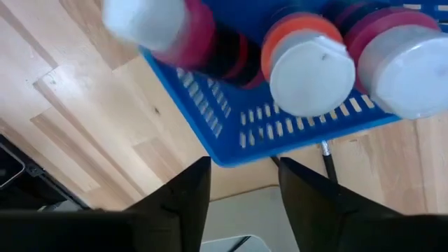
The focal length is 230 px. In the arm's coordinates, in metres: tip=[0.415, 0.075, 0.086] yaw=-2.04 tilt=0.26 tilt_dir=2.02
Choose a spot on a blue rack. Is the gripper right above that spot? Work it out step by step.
Blue rack: at (246, 131)
Where the gripper would land: (255, 90)
Offset right in the image ≈ -0.004 m
Offset up in the image ≈ -0.022 m
Image right, in the arm's axes = (cos(yaw), sin(yaw)) = (cos(-2.04), sin(-2.04)) = (-0.452, -0.892)
Image up, in the arm's axes = (-sin(yaw), cos(yaw)) = (0.892, -0.452)
Move = offset right * image right + offset up * image up = -0.004 * (-0.452, -0.892) + (-0.022) * (0.892, -0.452) = (-0.018, 0.014) m
Target = tip + move = (0.415, 0.075) + (-0.018, 0.014) = (0.397, 0.089) m
Distance to move = sqrt((-0.018)^2 + 0.014^2) = 0.023 m
Lined up (within 0.02 m)? 0.023 >= 0.02, so no
